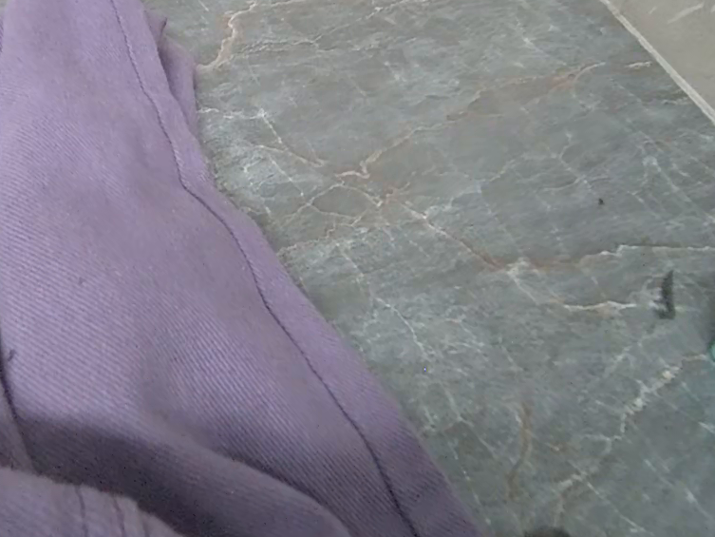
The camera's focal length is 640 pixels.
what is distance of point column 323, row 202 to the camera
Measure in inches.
Close to 9.9 in.
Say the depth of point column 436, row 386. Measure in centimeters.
Maybe 21.6 cm.
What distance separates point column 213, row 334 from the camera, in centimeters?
It's 17.1 cm away.
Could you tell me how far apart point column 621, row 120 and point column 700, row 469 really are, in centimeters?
14.9 cm
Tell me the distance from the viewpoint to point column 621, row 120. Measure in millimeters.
Approximately 312 mm.
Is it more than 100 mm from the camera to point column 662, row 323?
yes
